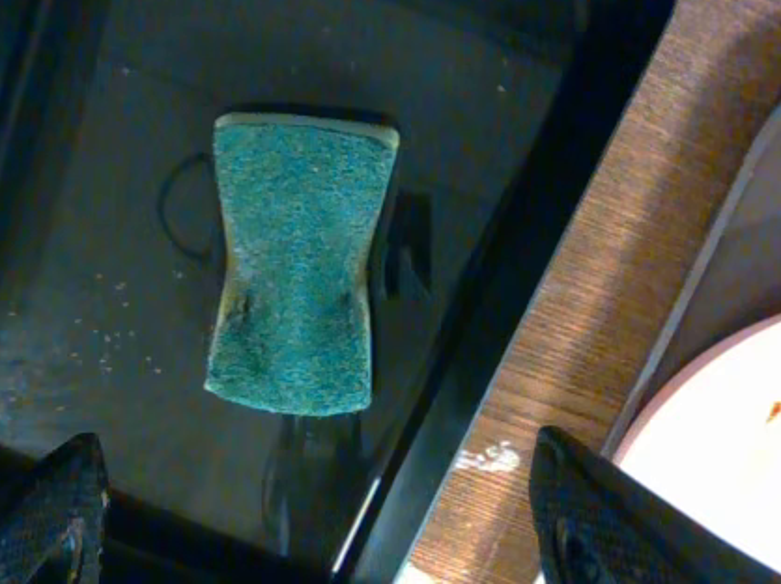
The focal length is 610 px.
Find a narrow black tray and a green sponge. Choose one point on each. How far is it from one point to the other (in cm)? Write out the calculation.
Narrow black tray: at (460, 23), depth ≈ 20.0 cm
Green sponge: at (303, 166), depth ≈ 17.8 cm
Offset across the image ≈ 7.2 cm
Depth offset = 20.0 - 17.8 = 2.2 cm
Total distance = √(offset across the image² + depth offset²) = √(7.2² + 2.2²) = 7.5 cm
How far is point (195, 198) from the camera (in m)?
0.214
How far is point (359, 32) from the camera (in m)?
0.202
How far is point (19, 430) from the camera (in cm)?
23.3
